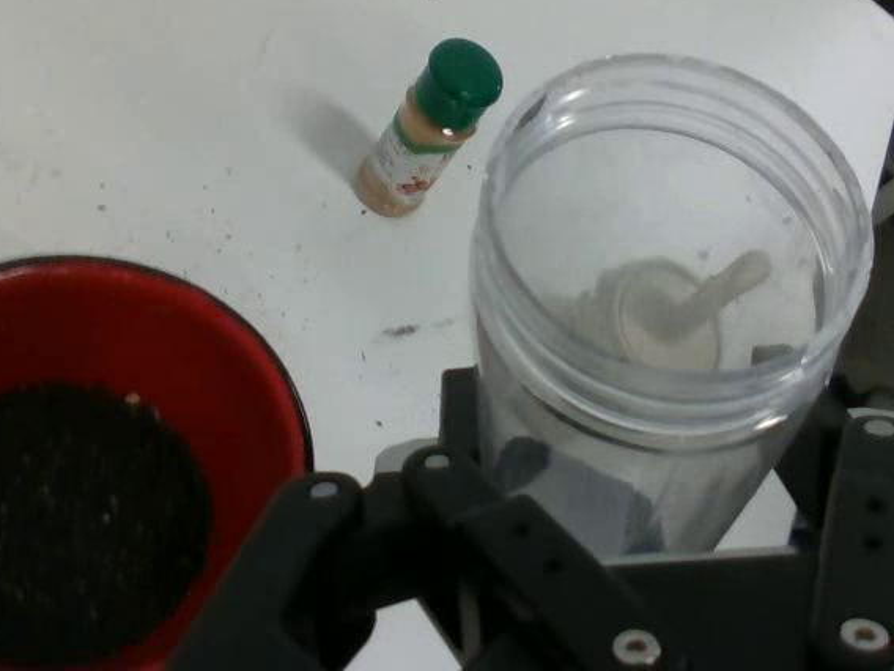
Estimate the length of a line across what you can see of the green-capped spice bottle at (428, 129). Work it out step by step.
Actual size ≈ 3.2 cm
Opposite edges: (398, 110), (457, 147)
Size in the image = sqrt((457 - 398)^2 + (147 - 110)^2) = 70 px
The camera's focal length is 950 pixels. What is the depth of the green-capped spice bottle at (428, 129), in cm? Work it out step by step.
Depth = focal length * actual size / size in the image = 950 * 3.2 / 70 = 43.4 cm
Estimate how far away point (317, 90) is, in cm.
51.1
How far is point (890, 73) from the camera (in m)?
0.788
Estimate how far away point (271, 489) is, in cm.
35.2
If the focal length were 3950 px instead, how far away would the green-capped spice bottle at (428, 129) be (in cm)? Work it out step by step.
Depth = focal length * actual size / size in the image = 3950 * 3.2 / 70 = 180.6 cm
